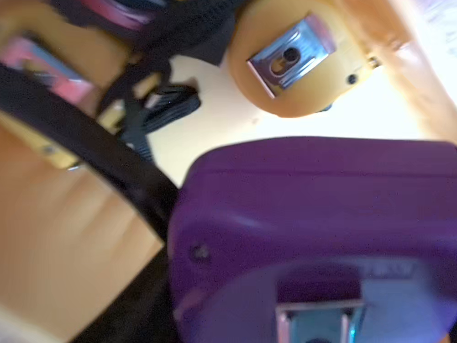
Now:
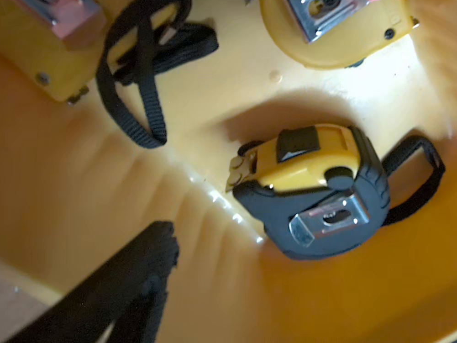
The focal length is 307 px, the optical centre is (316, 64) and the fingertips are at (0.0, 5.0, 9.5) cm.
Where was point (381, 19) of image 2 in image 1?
[342, 67]
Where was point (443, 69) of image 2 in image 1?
[415, 103]
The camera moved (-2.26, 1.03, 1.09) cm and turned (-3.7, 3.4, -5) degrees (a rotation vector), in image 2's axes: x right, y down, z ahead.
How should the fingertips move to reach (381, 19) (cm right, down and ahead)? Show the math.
In image 1: (342, 67)
Lens distortion: small
With the camera's turn undone = (342, 67) rotated by (3.7, -3.4, 5) degrees = (324, 49)
Shift in x = 324 - 381 = -57 px
Pixels from centre = 324 - 316 = 8 px
Depth = (focal length * move right - pixels from centre * move ahead) / shift = (307 * (-2.26) - 8 * 1.09) / (-57) = (-693.82 - 8.72) / (-57) = -702.54 / (-57) = 12.3 cm
Right of the camera = (x - centre x) * depth / focal length = (381 - 316) * 12.3 / 307 = 2.6 cm
Down from the camera = (y - centre y) * depth / focal length = (19 - 64) * 12.3 / 307 = -1.8 cm
From the fingertips = (right, down, depth) - fingertips = (2.6, -1.8, 12.3) - (0.0, 5.0, 9.5) = (2.6, -6.8, 2.8) cm
Would closing now pinch that exact spot? no
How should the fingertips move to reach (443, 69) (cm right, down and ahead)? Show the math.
In image 1: (415, 103)
Lens distortion: small
With the camera's turn undone = (415, 103) rotated by (3.7, -3.4, 5) degrees = (392, 90)
Shift in x = 392 - 443 = -51 px
Pixels from centre = 392 - 316 = 76 px
Depth = (focal length * move right - pixels from centre * move ahead) / shift = (307 * (-2.26) - 76 * 1.09) / (-51) = (-693.82 - 82.84) / (-51) = -776.66 / (-51) = 15.2 cm
Right of the camera = (x - centre x) * depth / focal length = (443 - 316) * 15.2 / 307 = 6.3 cm
Down from the camera = (y - centre y) * depth / focal length = (69 - 64) * 15.2 / 307 = 0.2 cm
From the fingertips = (right, down, depth) - fingertips = (6.3, 0.2, 15.2) - (0.0, 5.0, 9.5) = (6.3, -4.8, 5.7) cm
Would closing now pinch that exact spot? no
